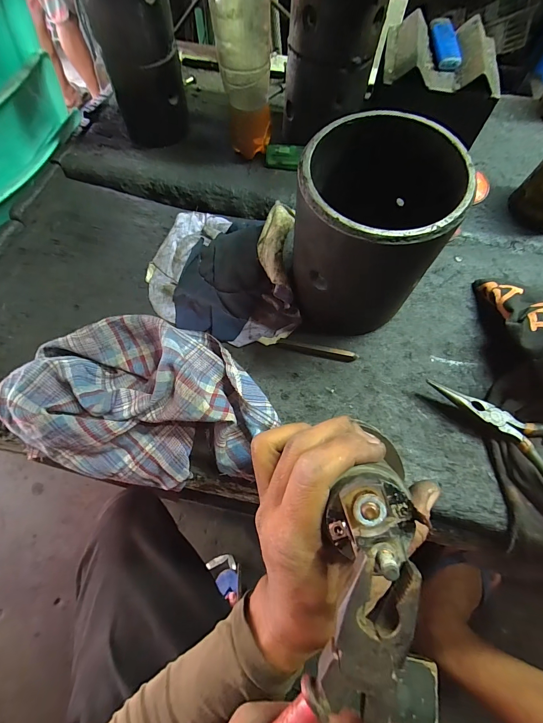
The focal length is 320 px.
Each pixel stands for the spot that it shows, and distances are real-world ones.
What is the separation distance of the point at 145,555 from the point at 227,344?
32.2 centimetres

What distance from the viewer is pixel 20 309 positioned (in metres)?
0.306

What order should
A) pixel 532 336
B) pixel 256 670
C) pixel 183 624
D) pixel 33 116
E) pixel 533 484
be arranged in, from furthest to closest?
pixel 33 116 → pixel 183 624 → pixel 532 336 → pixel 533 484 → pixel 256 670

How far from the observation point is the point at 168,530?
1.495 ft

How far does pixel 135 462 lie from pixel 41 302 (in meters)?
0.190

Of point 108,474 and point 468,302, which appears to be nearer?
point 108,474

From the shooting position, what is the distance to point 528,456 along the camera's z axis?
24.3 cm

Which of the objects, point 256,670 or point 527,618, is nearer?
point 256,670

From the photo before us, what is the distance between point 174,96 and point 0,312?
11.75 inches

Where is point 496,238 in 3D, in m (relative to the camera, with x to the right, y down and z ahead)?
(0.245, -0.135, 0.350)

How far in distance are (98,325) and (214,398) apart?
0.383 ft

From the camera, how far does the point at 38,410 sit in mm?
243

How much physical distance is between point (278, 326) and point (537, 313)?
0.213m

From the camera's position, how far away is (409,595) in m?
0.140

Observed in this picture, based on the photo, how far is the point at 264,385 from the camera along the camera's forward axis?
28.3 centimetres

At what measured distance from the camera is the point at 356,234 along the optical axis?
0.615ft

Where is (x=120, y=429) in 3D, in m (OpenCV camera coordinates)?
(-0.114, 0.051, 0.242)

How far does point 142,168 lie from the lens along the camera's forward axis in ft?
1.260

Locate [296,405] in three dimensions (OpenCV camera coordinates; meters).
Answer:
(0.021, 0.038, 0.276)

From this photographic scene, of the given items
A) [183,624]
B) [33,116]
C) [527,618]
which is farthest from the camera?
[527,618]

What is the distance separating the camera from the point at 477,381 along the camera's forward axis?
11.23 inches

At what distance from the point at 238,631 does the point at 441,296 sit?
331 millimetres
